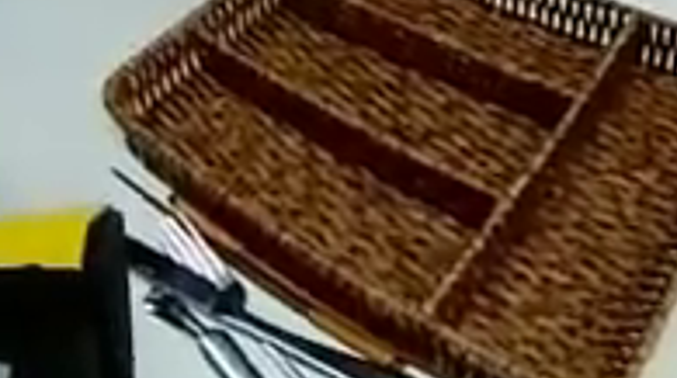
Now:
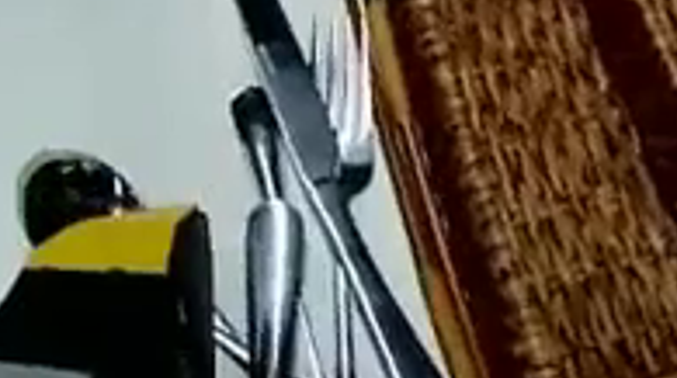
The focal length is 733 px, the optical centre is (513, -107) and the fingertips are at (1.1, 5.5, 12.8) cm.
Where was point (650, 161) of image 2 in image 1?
[384, 178]
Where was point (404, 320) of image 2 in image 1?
[318, 345]
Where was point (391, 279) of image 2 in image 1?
[294, 330]
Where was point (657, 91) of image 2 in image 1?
[359, 142]
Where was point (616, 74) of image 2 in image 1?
[332, 148]
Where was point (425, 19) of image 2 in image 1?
[211, 184]
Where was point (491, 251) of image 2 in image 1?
[332, 277]
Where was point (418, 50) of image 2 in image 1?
[213, 200]
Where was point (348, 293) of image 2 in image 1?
[280, 353]
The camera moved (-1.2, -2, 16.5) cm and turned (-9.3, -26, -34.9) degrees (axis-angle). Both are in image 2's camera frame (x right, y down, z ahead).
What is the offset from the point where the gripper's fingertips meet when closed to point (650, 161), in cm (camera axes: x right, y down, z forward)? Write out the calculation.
In image 1: (384, 178)
Lens distortion: large, but it has little effect on this depth
With the camera's turn undone = (384, 178) rotated by (9.3, 26, 34.9) degrees = (602, 29)
Disparity in y = 29 - 161 = -132 px
Pixels from centre = 29 - (-107) = 136 px
Depth = (focal length × move down - pixels from centre × move ahead) / disparity = (733 × (-2) - 136 × 16.5) / (-132) = (-1466 - 2244) / (-132) = -3710 / (-132) = 28.1 cm
Right of the camera ≈ 5.6 cm
Down from the camera ≈ 10.9 cm
Offset = (right, down, depth) - fingertips = (5.6, 10.9, 28.1) - (1.1, 5.5, 12.8) = (4.5, 5.4, 15.3) cm
Would closing now pinch that exact spot? no
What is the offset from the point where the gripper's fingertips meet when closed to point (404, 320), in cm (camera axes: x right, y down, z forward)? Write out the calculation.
In image 1: (318, 345)
Lens distortion: large, but it has little effect on this depth
With the camera's turn undone = (318, 345) rotated by (9.3, 26, 34.9) degrees = (479, 102)
Disparity in y = 102 - 320 = -218 px
Pixels from centre = 102 - (-107) = 209 px
Depth = (focal length × move down - pixels from centre × move ahead) / disparity = (733 × (-2) - 209 × 16.5) / (-218) = (-1466 - 3448.5) / (-218) = -4914.5 / (-218) = 22.5 cm
Right of the camera ≈ -3.9 cm
Down from the camera ≈ 15.1 cm
Offset = (right, down, depth) - fingertips = (-3.9, 15.1, 22.5) - (1.1, 5.5, 12.8) = (-5.0, 9.6, 9.7) cm
Would closing now pinch that exact spot? no
